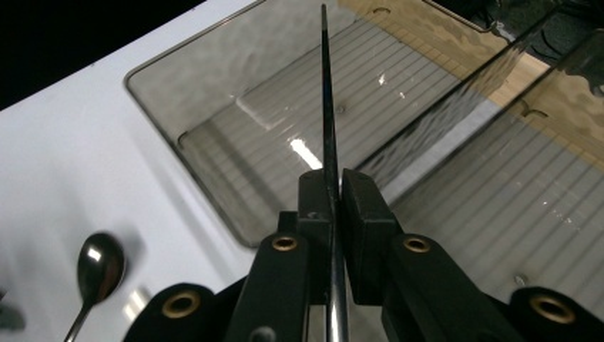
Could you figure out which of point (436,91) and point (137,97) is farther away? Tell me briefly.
Point (436,91) lies farther out.
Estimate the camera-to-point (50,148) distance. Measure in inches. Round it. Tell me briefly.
Maybe 11 inches.
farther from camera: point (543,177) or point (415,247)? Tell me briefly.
Point (543,177), I'd say.
